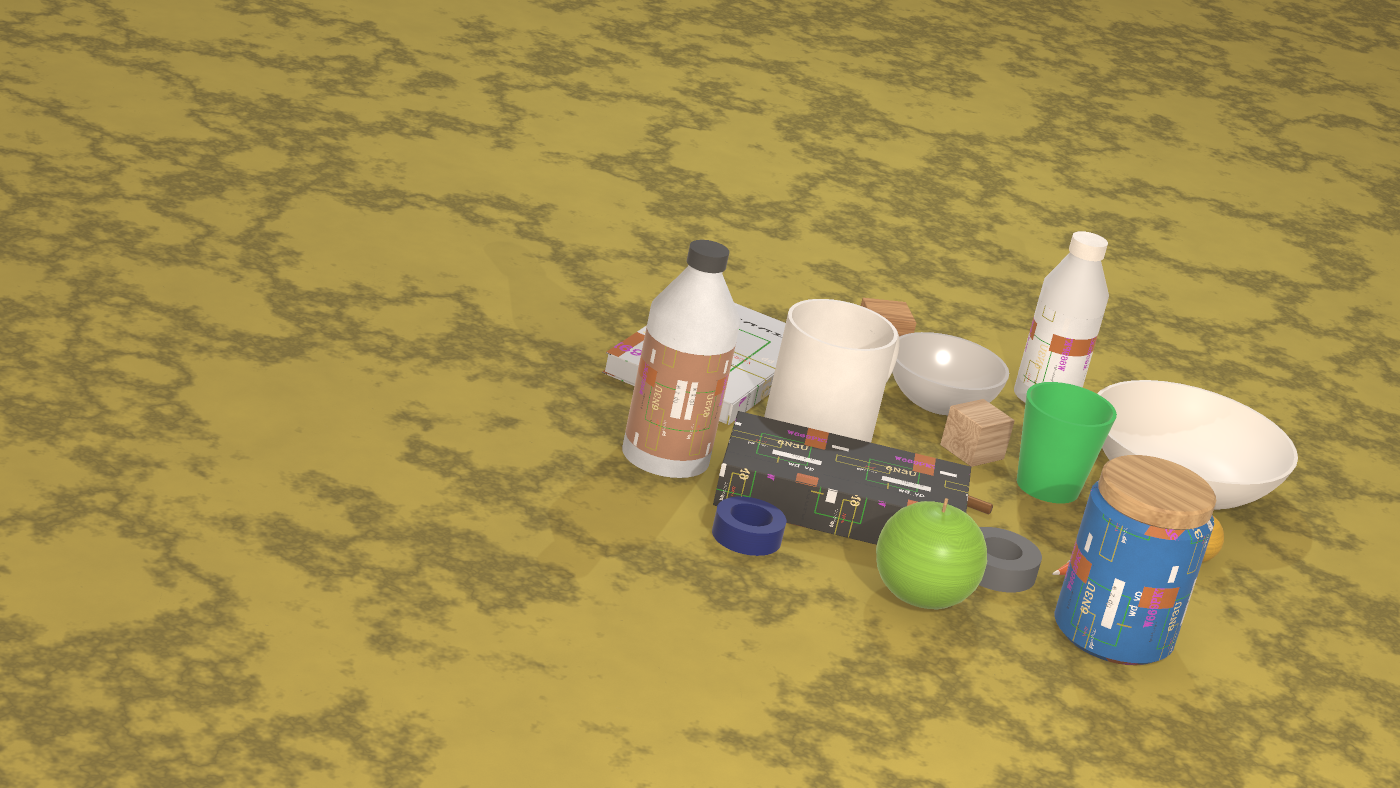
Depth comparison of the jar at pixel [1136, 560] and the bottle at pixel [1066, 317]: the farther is the bottle.
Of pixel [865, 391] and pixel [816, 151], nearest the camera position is pixel [865, 391].
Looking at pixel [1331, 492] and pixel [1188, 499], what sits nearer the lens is pixel [1188, 499].
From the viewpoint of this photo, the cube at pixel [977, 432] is 2.08 meters away.
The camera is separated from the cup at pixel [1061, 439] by 2.03 meters.
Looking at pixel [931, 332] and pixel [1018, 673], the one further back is pixel [931, 332].
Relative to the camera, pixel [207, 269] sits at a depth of 2.14 meters.
